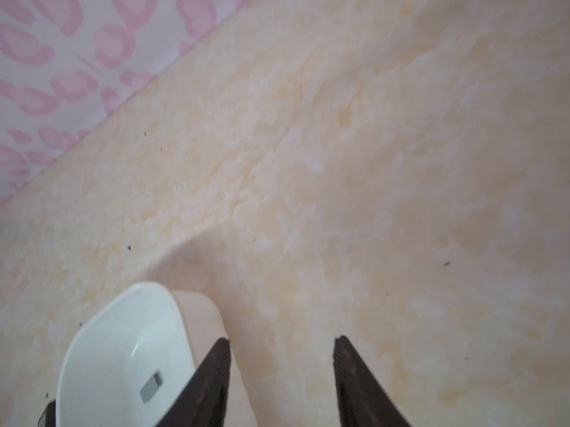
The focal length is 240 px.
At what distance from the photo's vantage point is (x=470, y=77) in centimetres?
19.8

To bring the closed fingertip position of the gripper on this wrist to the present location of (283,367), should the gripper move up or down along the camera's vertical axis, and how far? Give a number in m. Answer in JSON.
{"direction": "down", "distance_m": 0.069}

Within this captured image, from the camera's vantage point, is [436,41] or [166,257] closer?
[436,41]

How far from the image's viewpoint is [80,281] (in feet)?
1.153

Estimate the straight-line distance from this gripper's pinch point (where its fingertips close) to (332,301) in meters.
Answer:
0.112

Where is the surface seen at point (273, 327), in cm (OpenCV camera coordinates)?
(-1.0, 9.4, 21.0)

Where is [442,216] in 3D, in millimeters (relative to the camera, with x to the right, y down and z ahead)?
(117, 2, 181)

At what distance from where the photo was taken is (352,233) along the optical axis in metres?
0.204

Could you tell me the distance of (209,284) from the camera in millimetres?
254

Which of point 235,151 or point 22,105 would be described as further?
point 22,105

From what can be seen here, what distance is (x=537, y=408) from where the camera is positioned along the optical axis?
0.458 ft

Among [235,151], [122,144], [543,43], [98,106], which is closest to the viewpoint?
[543,43]

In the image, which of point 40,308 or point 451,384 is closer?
point 451,384

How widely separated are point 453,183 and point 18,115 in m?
0.676

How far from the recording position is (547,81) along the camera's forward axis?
17.6 cm

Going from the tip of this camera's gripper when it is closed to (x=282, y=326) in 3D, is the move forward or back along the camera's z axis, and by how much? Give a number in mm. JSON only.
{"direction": "forward", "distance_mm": 112}

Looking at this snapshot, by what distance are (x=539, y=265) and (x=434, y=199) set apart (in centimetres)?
6.9

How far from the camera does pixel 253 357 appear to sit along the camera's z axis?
212 mm

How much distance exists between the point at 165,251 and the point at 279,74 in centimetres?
24.4

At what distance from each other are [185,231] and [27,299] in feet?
1.197

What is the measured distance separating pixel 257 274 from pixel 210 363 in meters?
0.154

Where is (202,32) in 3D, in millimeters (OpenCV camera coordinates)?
(-133, -275, 385)

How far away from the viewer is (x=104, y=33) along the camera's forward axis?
0.359 m

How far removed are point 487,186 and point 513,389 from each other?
0.120 metres

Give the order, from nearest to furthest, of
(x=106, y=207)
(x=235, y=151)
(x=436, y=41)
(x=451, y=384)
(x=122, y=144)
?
1. (x=451, y=384)
2. (x=436, y=41)
3. (x=235, y=151)
4. (x=106, y=207)
5. (x=122, y=144)

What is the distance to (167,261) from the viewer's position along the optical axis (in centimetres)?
28.8

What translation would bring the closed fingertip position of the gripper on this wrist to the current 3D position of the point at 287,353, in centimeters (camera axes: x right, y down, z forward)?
(0.5, 5.9, 10.6)
